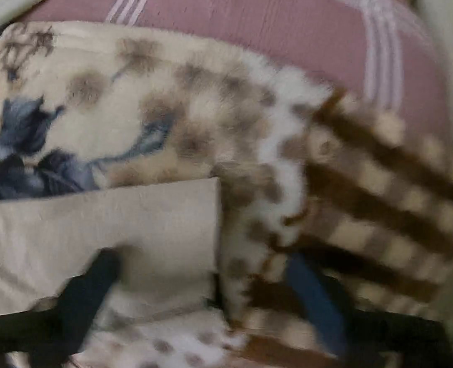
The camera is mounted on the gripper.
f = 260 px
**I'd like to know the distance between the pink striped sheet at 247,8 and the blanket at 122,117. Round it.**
9cm

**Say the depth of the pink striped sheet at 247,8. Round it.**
12cm

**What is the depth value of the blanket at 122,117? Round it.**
11cm

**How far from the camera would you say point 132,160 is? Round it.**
11cm

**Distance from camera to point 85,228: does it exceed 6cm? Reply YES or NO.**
YES

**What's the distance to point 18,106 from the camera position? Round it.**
11cm

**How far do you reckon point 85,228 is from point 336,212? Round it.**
12cm

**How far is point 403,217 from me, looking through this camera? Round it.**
11cm

